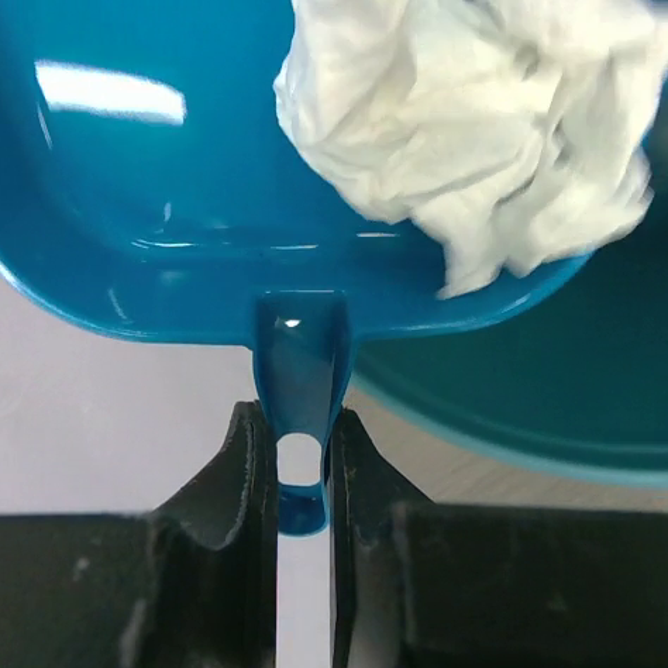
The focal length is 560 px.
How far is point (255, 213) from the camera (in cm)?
11.7
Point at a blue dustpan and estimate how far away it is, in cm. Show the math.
Location: (120, 168)
Edges: (67, 319), (272, 79)
Apparent size = √((272 - 67)² + (319 - 79)²) = 316 px
Real size ≈ 5.9 cm
Distance = focal length × real size / apparent size = 560 × 5.9 / 316 = 10.5 cm
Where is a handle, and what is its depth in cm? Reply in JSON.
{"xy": [305, 341], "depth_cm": 11.6}
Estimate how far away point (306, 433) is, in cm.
12.7
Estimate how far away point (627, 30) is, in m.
0.080
